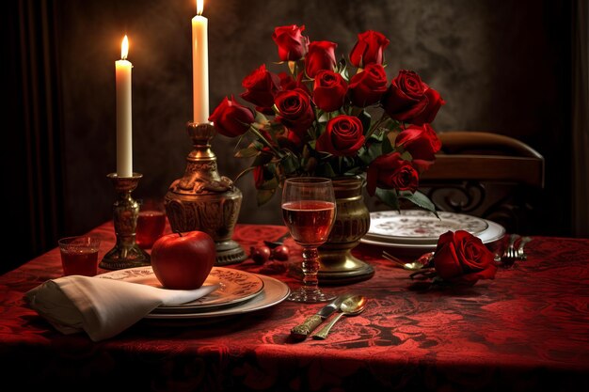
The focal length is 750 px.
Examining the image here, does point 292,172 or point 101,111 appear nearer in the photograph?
point 292,172

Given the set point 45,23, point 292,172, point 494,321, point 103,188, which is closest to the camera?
point 494,321

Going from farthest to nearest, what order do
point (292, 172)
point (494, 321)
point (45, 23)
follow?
point (45, 23) > point (292, 172) > point (494, 321)

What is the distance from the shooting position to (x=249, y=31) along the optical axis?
338cm

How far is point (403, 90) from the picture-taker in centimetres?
130

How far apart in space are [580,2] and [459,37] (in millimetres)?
543

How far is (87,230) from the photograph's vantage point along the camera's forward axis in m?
3.07

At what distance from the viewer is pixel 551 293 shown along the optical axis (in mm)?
1275

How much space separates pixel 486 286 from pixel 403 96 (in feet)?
1.20

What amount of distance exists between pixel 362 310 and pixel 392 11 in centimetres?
239

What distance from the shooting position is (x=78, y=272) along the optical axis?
1.35 meters

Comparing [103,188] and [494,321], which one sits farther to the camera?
[103,188]

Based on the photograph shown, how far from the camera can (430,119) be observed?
138cm

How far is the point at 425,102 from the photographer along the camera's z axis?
1.32m

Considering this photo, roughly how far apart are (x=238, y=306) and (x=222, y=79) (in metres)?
2.43

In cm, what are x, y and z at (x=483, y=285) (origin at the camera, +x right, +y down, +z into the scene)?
(33, 16, 133)

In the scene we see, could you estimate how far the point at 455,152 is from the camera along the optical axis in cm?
265

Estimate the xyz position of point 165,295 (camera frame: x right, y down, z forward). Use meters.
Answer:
(-0.18, 0.14, 1.07)

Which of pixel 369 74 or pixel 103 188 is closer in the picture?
pixel 369 74

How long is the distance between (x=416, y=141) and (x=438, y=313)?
1.10 ft

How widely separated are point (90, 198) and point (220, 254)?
1.74 meters

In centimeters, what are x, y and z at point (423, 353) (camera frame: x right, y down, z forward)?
(17, 21, 98)

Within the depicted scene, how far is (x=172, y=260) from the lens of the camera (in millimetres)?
1135
